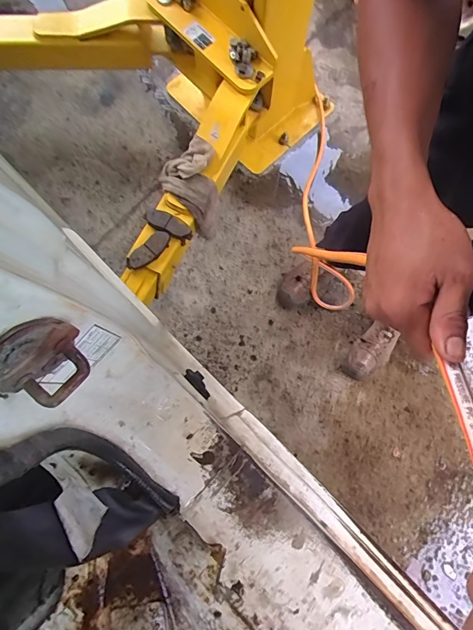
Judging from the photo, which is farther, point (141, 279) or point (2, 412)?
point (141, 279)

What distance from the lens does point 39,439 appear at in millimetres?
244

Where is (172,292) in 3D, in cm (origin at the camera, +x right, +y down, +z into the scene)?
(-20.4, -7.3, 127.2)

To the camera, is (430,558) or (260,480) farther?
(430,558)

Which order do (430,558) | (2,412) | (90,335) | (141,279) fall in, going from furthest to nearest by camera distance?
1. (430,558)
2. (141,279)
3. (90,335)
4. (2,412)

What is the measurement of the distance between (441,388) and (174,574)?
3.571 feet

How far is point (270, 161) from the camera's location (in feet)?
4.462

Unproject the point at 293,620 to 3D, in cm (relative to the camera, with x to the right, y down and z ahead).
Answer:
(5.0, 26.6, 34.9)

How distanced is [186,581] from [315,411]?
0.897 metres

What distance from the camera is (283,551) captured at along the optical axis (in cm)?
36.6

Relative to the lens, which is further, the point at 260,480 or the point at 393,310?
the point at 260,480

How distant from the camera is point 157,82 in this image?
138.7cm

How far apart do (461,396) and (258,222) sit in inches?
44.31

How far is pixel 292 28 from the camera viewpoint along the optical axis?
3.092 ft

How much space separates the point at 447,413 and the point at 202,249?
904 millimetres

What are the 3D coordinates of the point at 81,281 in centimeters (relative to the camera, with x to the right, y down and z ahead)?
(-9.8, -2.1, 25.4)

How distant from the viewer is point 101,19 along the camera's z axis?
3.389 feet

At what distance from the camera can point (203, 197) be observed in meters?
1.011

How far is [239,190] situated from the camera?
4.394ft

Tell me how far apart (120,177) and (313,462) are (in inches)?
42.98

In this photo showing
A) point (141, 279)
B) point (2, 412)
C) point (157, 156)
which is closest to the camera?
point (2, 412)

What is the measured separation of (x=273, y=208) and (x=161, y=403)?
1.067 m

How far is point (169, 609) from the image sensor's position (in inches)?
14.83
